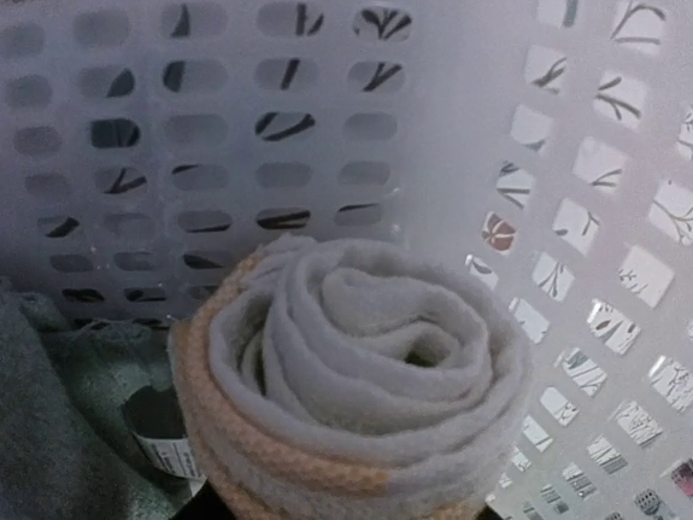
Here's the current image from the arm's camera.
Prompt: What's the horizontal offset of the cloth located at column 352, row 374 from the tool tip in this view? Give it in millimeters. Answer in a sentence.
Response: In the left-right direction, the cloth located at column 352, row 374 is displaced from the claw by 2 millimeters right.

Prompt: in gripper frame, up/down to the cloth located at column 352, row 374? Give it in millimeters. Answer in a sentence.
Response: In the tool frame, the cloth located at column 352, row 374's up/down displacement from the approach line is 42 millimeters up.

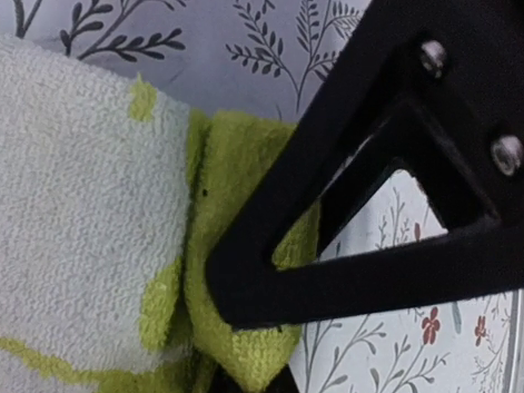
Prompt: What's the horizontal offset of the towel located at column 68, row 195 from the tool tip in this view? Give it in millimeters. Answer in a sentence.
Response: In the left-right direction, the towel is displaced from the claw by 41 millimeters left.

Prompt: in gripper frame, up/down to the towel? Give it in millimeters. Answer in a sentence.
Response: In the tool frame, the towel's up/down displacement from the approach line is 51 millimeters up.

